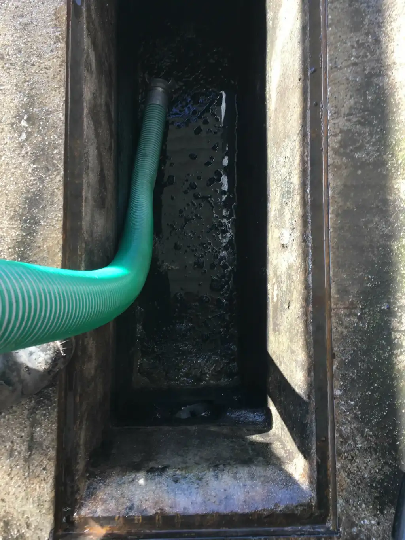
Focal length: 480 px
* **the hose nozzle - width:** 0.10 m
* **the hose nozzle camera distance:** 1.91 m
